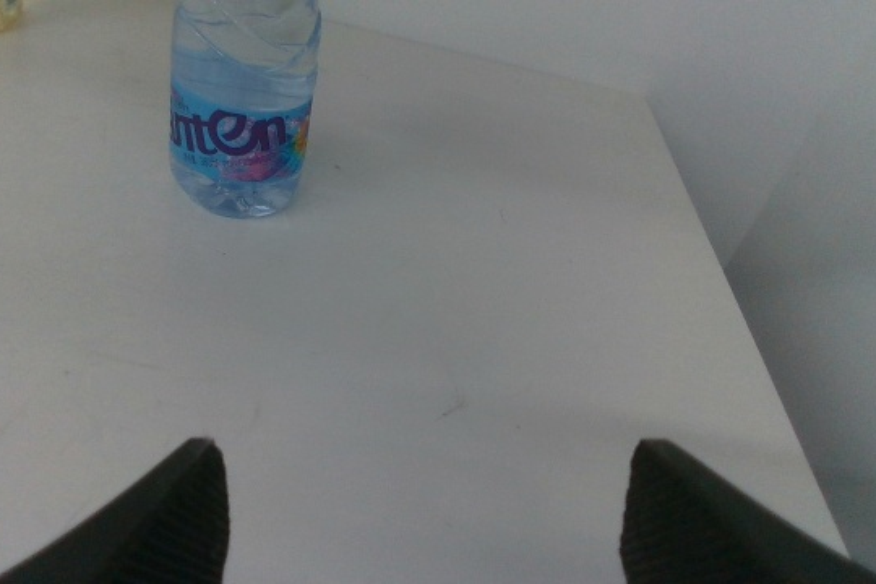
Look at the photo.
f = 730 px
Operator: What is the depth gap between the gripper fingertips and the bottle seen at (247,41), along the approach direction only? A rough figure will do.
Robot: 24 cm.
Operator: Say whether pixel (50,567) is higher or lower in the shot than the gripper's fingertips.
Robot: Pixel (50,567) is lower in the shot.
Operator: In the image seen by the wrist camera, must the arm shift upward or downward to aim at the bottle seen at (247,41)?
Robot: Go up.
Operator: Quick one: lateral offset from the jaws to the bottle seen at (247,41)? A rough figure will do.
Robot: About 7 cm to the left.
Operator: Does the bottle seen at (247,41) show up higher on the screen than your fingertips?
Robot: Yes.
